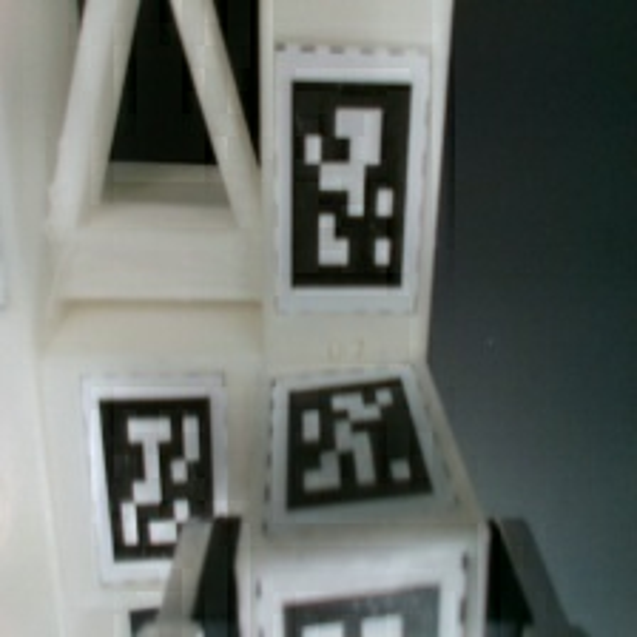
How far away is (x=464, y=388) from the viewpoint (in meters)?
0.160

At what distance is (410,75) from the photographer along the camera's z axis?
3.06 inches

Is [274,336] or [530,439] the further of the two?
[530,439]

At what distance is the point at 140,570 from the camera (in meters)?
0.093

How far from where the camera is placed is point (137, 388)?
3.36 inches

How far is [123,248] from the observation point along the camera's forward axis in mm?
89

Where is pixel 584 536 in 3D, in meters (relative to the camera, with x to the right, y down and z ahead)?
(0.102, 0.049, 0.176)

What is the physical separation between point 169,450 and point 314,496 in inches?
1.51

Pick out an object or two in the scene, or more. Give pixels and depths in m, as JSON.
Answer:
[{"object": "tagged chair block", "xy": [348, 442], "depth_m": 0.070}]

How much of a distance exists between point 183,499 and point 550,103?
12.6cm

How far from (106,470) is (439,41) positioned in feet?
0.251

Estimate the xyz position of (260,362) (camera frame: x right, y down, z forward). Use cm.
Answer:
(-1.2, 0.5, 8.6)

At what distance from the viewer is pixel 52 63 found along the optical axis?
0.082 meters

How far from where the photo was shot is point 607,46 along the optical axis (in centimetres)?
13.9

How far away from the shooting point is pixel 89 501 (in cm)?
8.9

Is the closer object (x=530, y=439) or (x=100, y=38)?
(x=100, y=38)
